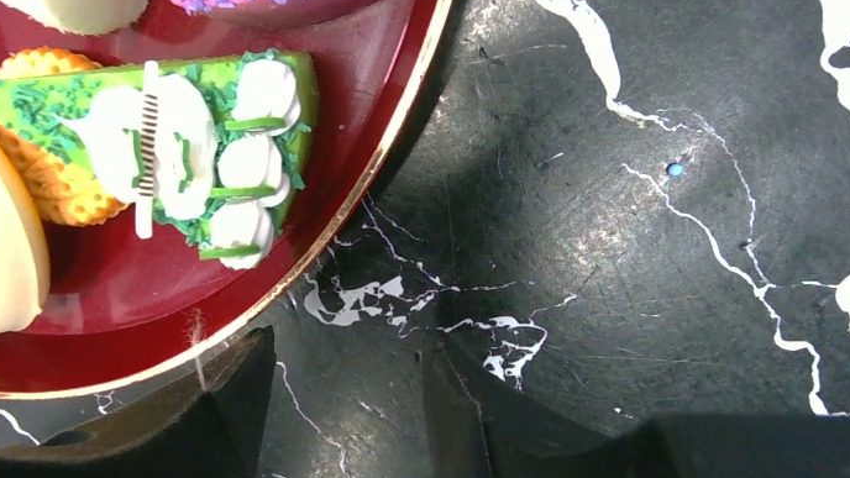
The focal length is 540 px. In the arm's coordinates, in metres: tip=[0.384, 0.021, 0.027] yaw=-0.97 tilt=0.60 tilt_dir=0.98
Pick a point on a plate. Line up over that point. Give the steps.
Plate: pixel (136, 292)
Going straight down, the gripper lands at: (356, 322)
Offset right in the image ≈ -0.071 m
Offset up in the image ≈ 0.006 m
Image right, in the arm's axes = (cos(yaw), sin(yaw)) = (cos(-0.97), sin(-0.97)) = (0.565, -0.825)
Image up, in the arm's axes = (-sin(yaw), cos(yaw)) = (0.825, 0.565)
Move = offset right × image right + offset up × image up = -0.071 × (0.565, -0.825) + 0.006 × (0.825, 0.565) = (-0.035, 0.062) m
Goal = tip + move = (0.384, 0.021) + (-0.035, 0.062) = (0.349, 0.083) m
Length of the move = √((-0.035)² + 0.062²) = 0.071 m
Lined up before moving (within 0.02 m)? 0.071 ≥ 0.02, so no
